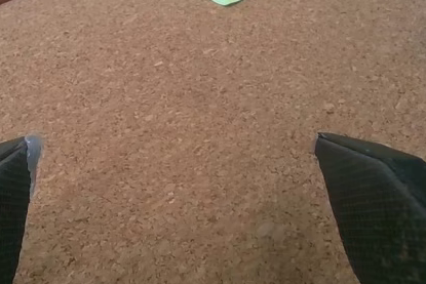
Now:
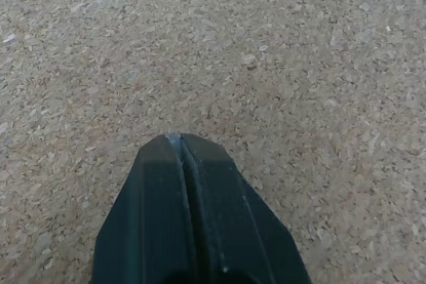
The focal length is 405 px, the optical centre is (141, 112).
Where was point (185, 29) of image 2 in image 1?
[284, 78]
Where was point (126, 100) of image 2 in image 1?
[235, 116]
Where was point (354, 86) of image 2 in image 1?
[408, 139]
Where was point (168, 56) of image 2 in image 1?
[269, 94]
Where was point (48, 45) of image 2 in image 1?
[185, 72]
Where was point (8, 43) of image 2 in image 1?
[157, 66]
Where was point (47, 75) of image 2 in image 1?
[182, 91]
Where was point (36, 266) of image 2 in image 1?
[163, 200]
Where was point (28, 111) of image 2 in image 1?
[167, 110]
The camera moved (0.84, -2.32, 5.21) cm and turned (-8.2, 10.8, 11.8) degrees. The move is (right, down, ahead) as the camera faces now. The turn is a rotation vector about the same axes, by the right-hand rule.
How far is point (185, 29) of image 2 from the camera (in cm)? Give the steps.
Match in image 1: (284, 78)
Lens distortion: small
Without the rotation = (284, 78) rotated by (8.2, -10.8, -11.8) degrees = (190, 1)
Parallax in y = 1 - 29 = -28 px
Pixels from centre = 1 - 112 = -111 px
Depth = (focal length * move down - pixels from centre * move ahead) / parallax = (405 * (-2.32) - (-111) * 5.21) / (-28) = (-939.6 - (-578.31)) / (-28) = -361.29 / (-28) = 12.9 cm
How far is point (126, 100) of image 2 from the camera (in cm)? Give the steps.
Match in image 1: (235, 116)
Lens distortion: small
Without the rotation = (235, 116) rotated by (8.2, -10.8, -11.8) degrees = (151, 47)
Parallax in y = 47 - 100 = -53 px
Pixels from centre = 47 - 112 = -65 px
Depth = (focal length * move down - pixels from centre * move ahead) / parallax = (405 * (-2.32) - (-65) * 5.21) / (-53) = (-939.6 - (-338.65)) / (-53) = -600.95 / (-53) = 11.3 cm
